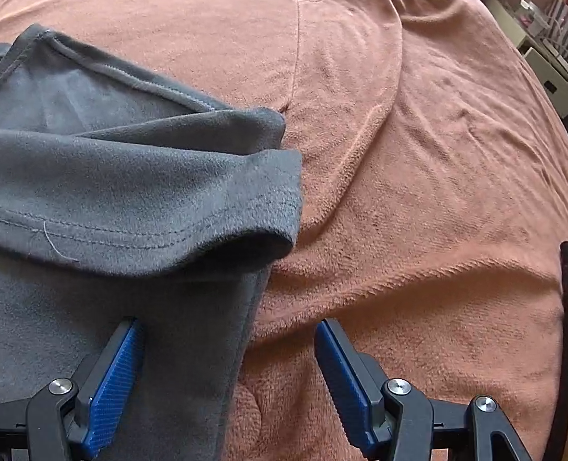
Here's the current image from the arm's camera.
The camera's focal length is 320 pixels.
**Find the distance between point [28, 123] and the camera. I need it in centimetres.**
13 centimetres

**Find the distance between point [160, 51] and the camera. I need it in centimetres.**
18 centimetres

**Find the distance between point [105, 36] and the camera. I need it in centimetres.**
18 centimetres

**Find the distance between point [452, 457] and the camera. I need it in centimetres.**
7 centimetres

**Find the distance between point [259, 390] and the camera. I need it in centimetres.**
12 centimetres

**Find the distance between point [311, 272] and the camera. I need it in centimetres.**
14 centimetres

